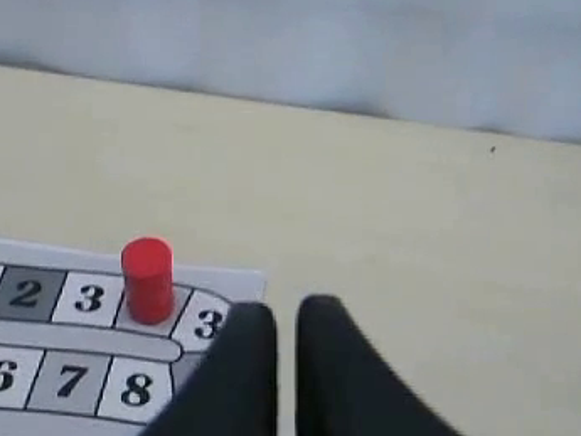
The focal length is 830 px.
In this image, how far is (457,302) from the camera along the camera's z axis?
0.621 meters

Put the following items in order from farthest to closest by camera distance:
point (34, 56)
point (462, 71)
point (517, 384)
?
1. point (34, 56)
2. point (462, 71)
3. point (517, 384)

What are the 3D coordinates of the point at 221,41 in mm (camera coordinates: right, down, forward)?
(-60, -154, 713)

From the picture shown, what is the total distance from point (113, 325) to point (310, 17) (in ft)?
0.972

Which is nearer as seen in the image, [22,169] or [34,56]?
[22,169]

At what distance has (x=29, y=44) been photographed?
75.0 cm

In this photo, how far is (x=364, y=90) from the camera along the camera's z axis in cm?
73.2

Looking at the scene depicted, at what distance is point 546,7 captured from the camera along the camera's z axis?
2.116ft

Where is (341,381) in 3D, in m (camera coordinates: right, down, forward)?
(0.005, 0.018, 0.092)

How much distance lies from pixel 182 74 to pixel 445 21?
9.44 inches

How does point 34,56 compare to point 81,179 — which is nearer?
point 81,179

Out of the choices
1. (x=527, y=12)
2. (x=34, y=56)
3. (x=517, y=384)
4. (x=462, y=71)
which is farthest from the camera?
(x=34, y=56)

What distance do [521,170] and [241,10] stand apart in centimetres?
27.3

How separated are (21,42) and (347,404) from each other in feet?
2.410

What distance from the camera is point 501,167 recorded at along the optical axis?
716 millimetres

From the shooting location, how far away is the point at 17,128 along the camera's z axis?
0.714 m

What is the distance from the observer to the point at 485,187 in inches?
27.57

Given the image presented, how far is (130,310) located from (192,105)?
22.9 cm

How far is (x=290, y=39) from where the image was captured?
70.1cm

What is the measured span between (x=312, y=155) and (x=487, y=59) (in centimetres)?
16.5

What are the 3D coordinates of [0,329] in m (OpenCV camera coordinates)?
(-0.204, 0.078, 0.583)

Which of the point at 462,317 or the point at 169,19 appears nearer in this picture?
the point at 462,317

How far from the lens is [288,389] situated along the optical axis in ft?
1.860
